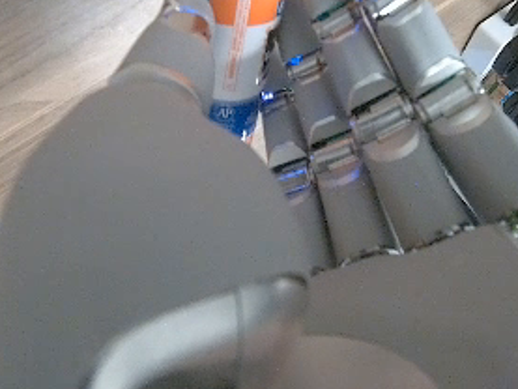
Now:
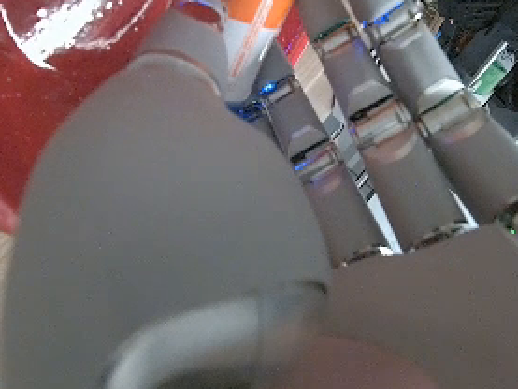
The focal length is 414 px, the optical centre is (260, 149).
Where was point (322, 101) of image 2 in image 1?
[470, 22]
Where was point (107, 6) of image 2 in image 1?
out of view
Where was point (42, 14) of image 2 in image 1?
out of view
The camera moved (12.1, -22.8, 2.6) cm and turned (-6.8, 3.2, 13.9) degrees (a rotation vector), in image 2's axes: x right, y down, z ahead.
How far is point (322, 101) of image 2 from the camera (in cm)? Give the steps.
In image 1: (470, 22)
Lens distortion: small, but non-square pixels can throw off triangulation
Depth ≈ 52.2 cm
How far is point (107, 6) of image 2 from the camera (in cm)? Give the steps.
In image 1: out of view, so can't triangulate
Depth ≈ 16.8 cm
